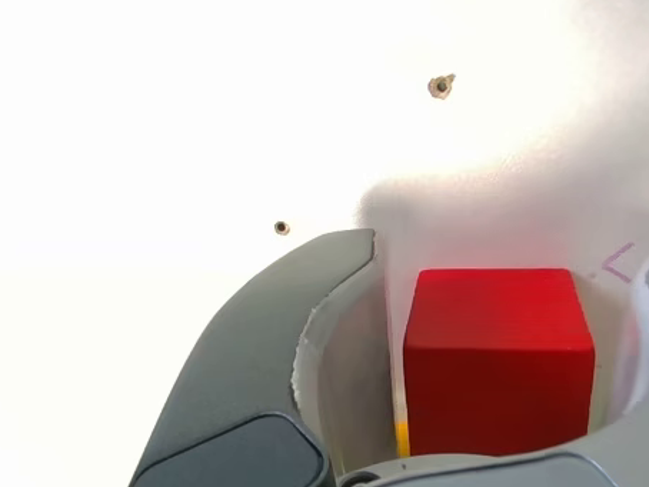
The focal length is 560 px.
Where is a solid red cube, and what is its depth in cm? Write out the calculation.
Pixel: (496, 343)
Edges: (403, 363), (593, 361)
Span in pixels = sqrt((593 - 403)^2 + (363 - 361)^2) = 190 px
Real span: about 4.0 cm
Depth = focal length * real span / span in pixels = 560 * 4.0 / 190 = 11.8 cm
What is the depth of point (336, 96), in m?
0.138
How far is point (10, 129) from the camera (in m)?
0.157
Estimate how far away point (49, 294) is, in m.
0.183
